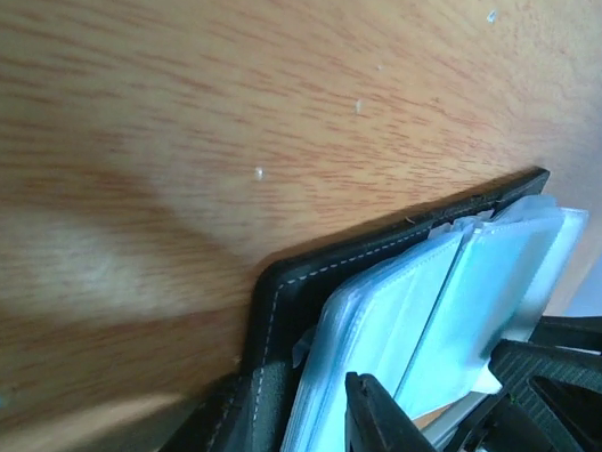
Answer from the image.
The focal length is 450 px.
From the lens, point [527, 144] is about 15.8 centimetres away.
Point [95, 223] sits 5.4 centimetres from the camera.
Seen from the camera, point [217, 152] lies at a depth of 6.3 centimetres.
The camera sees point [460, 241] at a depth of 13.0 centimetres.
